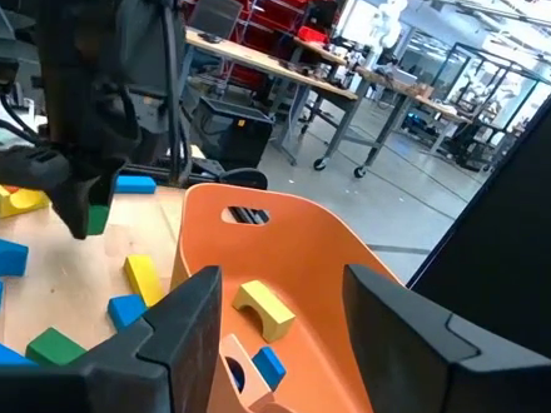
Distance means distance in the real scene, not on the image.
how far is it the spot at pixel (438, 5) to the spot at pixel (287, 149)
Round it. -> around 308 centimetres
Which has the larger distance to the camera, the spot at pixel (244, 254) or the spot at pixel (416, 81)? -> the spot at pixel (416, 81)
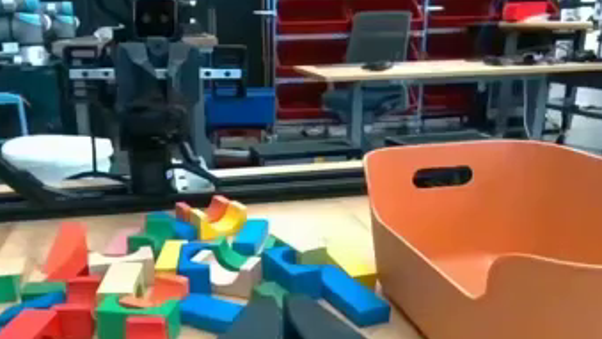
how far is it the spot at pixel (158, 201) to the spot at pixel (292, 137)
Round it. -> around 325 centimetres
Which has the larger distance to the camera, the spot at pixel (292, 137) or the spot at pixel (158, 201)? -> the spot at pixel (292, 137)
